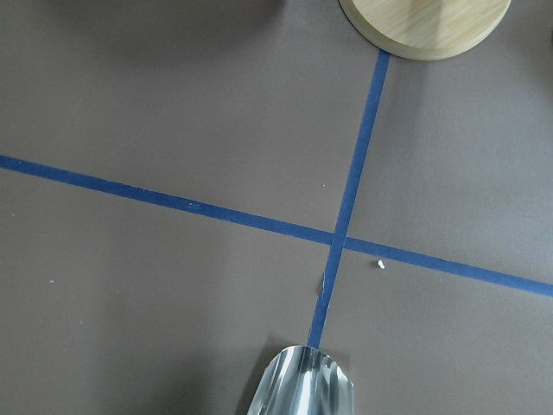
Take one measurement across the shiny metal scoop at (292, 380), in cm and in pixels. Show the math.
Physical size: about 7.1 cm
Opposite edges: (261, 380), (348, 380)
Apparent size = 348 - 261 = 87 px
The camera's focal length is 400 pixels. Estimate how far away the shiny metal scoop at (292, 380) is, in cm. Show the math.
Distance = focal length * physical size / apparent size = 400 * 7.1 / 87 = 32.6 cm
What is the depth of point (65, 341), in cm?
31.6
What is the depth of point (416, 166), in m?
0.326
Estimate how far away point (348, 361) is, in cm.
32.6
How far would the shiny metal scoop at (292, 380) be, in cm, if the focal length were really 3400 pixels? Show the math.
Distance = focal length * physical size / apparent size = 3400 * 7.1 / 87 = 277.5 cm
